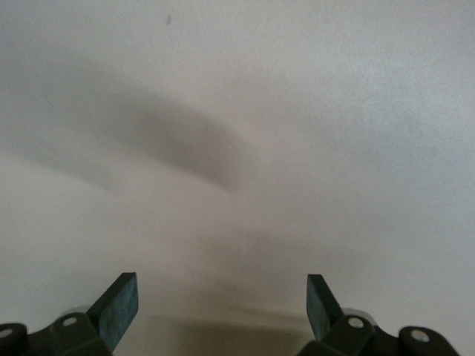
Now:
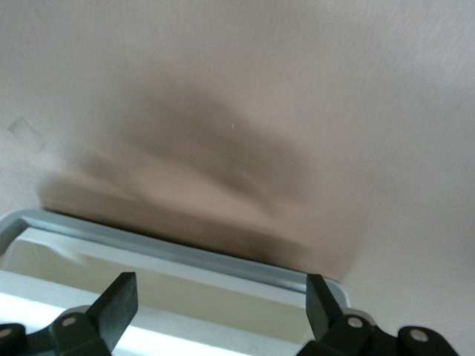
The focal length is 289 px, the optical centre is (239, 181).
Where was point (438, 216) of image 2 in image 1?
out of view
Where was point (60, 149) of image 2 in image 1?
out of view
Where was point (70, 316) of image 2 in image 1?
on the gripper
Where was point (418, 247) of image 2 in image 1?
out of view
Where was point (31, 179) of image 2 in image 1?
out of view
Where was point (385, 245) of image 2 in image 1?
out of view
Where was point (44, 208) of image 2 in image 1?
out of view
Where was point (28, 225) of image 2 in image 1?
out of view
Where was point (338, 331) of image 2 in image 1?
on the gripper
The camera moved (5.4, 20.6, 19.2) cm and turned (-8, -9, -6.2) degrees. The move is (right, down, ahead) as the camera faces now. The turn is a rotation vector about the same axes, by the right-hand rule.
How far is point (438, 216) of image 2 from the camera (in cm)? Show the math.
Same point in image 1: out of view, so can't triangulate
Depth: about 18.3 cm
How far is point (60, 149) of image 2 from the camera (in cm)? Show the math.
Same point in image 1: out of view, so can't triangulate
Depth: about 20.8 cm
